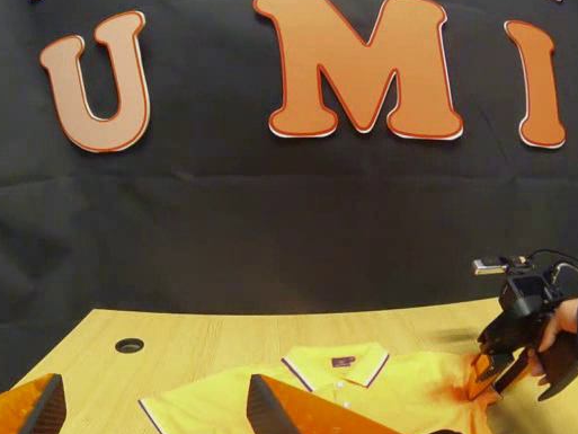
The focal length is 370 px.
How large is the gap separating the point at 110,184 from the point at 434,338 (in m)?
0.747

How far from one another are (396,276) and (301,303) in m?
0.223

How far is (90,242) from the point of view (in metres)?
0.709

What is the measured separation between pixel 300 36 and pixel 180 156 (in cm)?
34.6

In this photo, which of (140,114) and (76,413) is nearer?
(76,413)

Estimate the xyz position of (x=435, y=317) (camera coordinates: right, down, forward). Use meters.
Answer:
(0.349, 0.239, 0.743)

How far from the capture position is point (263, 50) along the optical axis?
59.9 centimetres

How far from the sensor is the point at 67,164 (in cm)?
64.8

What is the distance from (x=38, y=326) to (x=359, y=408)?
2.558 feet

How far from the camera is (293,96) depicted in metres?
0.626

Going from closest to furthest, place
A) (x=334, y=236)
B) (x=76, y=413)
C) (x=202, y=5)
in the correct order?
(x=76, y=413) → (x=202, y=5) → (x=334, y=236)

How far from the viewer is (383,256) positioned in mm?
755

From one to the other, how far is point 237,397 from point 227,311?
1.016ft

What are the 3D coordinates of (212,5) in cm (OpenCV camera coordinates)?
(-10.2, -45.2, 56.4)

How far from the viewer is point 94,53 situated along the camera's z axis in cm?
58.0

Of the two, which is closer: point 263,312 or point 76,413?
point 76,413

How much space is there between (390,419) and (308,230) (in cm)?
42.7

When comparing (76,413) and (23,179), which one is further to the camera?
(23,179)

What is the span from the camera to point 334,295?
0.781 meters

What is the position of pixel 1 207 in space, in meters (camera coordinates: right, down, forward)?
(-0.665, -0.030, 0.649)

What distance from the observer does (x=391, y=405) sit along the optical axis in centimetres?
45.6

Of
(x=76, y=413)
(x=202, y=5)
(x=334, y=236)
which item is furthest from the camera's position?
(x=334, y=236)

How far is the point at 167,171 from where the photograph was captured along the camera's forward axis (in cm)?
65.1
